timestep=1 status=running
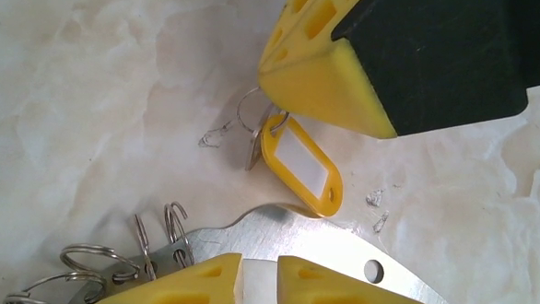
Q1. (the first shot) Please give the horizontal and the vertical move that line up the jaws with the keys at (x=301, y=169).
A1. Right by 1.5 centimeters, then up by 0.4 centimeters.

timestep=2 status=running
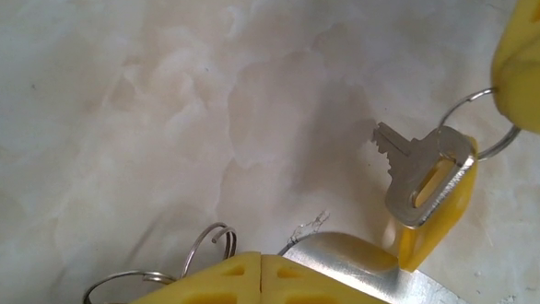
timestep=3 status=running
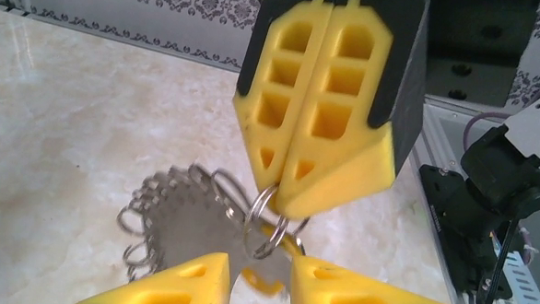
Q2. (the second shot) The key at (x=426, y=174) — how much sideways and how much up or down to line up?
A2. Right by 4.0 centimeters, then up by 2.6 centimeters.

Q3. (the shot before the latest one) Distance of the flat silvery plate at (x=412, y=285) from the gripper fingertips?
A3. Approx. 5.1 centimeters.

